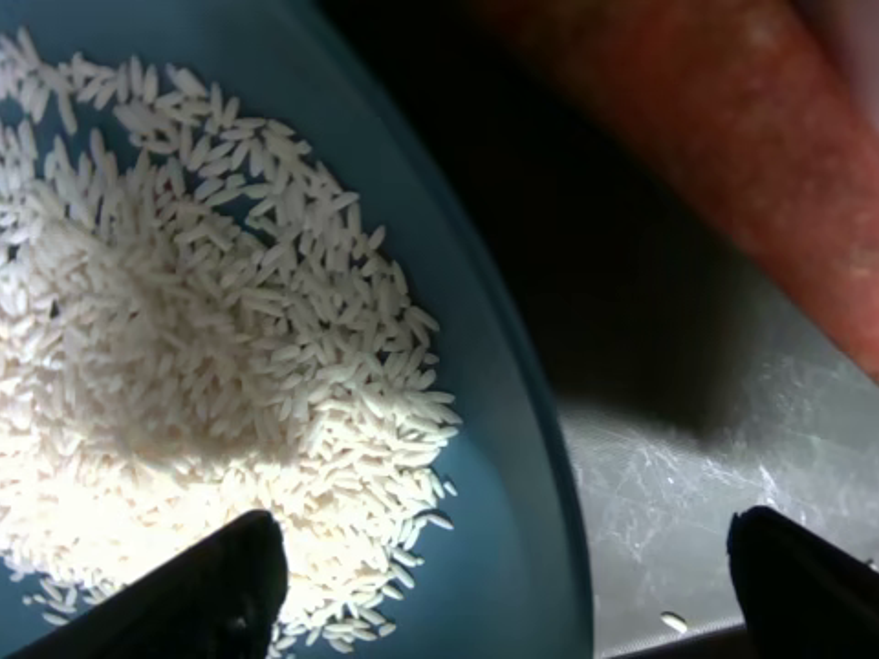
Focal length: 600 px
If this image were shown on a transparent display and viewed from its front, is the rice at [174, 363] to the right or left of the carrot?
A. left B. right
A
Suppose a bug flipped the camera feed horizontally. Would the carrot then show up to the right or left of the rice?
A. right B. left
B
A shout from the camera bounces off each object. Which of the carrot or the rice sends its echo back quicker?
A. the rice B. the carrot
B
